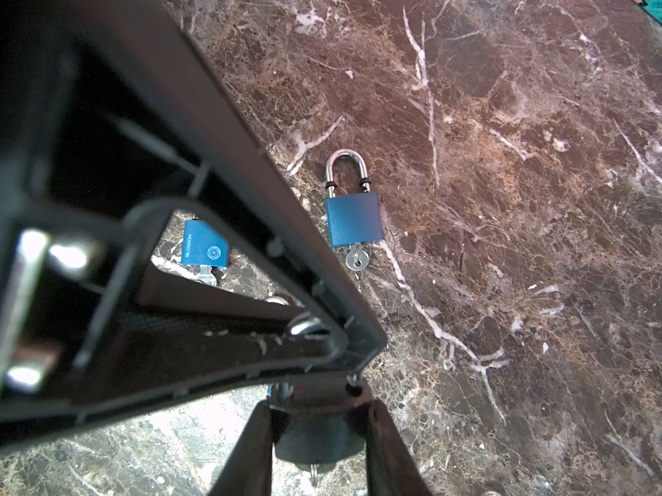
How far is pixel (422,280) from pixel (512,390)?
A: 232 mm B: 115 mm
B
What distance is pixel (520,433) from the camera at?
A: 1128 mm B: 239 mm C: 519 mm
B
Looking at this photo, what's the depth of pixel (512,390)?
A: 243 mm B: 410 mm C: 691 mm
A
What's the as-the-crow-flies distance from pixel (520,433) to pixel (552,351)?
A: 37 mm B: 71 mm C: 263 mm D: 137 mm
B
If I'm looking through this camera, how far away is pixel (422,280)?
A: 406 mm B: 152 mm C: 248 mm D: 93 mm
C
Estimate how far from the lens pixel (472,133) is.
A: 126 mm B: 272 mm
B
